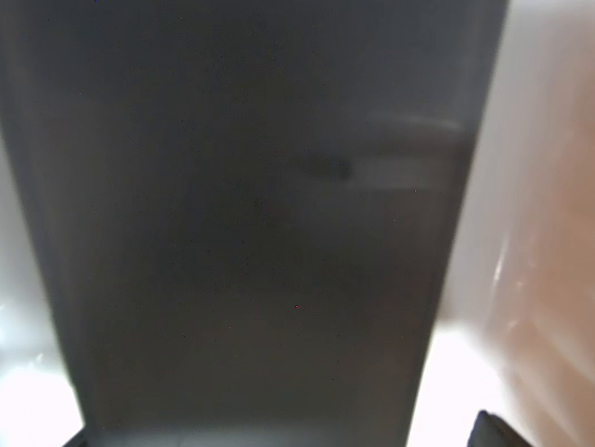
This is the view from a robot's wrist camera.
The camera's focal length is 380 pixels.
Q: What depth does the camera see the point at (573, 232) at in centimeters?
A: Around 8.3 cm.
Q: What depth would a depth sensor at the camera report for the point at (29, 338) in centimeters?
A: Around 9.6 cm.
Q: please estimate depth for the point at (325, 337)
(in centimeters)
A: Around 6.9 cm.
Q: How far does the point at (571, 435) sit from the point at (590, 408) in centimeters?
A: Around 1.0 cm.
Q: Check whether the distance from the camera to the point at (172, 326) is below 3.9 cm. Reply YES or NO.
A: NO.
